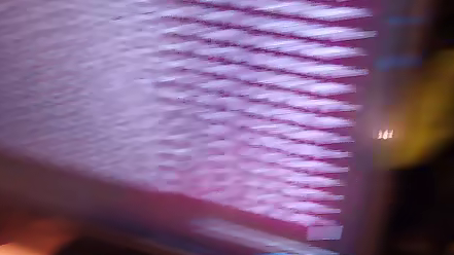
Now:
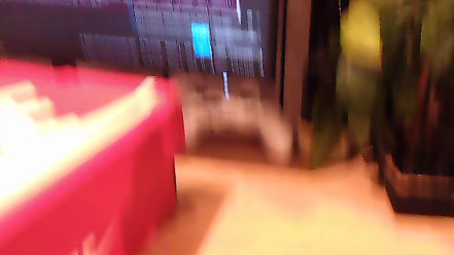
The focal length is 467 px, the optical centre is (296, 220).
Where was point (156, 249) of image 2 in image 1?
out of view
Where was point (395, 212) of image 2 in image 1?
out of view
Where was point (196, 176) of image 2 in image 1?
out of view
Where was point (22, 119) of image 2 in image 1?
out of view
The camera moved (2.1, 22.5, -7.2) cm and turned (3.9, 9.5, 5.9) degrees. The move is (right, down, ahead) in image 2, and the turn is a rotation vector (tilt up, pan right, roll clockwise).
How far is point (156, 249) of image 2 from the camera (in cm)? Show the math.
Same point in image 1: out of view, so can't triangulate
Estimated depth: about 38.5 cm
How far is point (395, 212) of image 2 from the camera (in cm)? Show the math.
Same point in image 1: out of view, so can't triangulate
Estimated depth: about 45.5 cm
